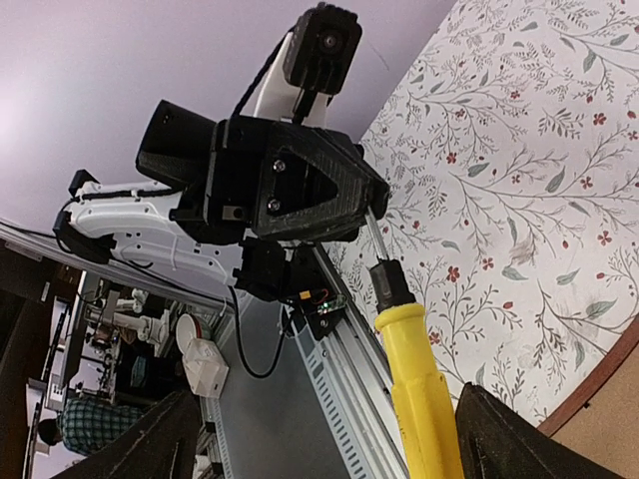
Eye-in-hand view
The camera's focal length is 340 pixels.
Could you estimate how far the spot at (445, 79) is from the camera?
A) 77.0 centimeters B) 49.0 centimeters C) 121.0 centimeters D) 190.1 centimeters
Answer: B) 49.0 centimeters
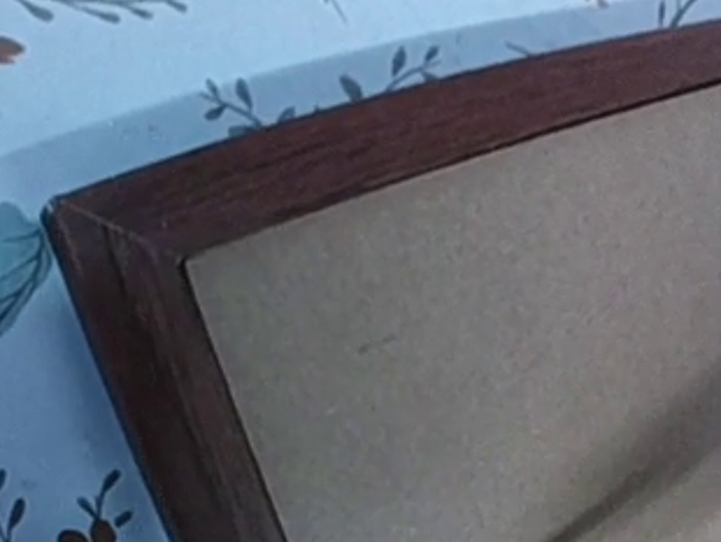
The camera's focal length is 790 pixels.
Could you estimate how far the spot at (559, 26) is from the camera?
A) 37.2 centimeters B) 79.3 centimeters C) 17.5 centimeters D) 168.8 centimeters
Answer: C) 17.5 centimeters
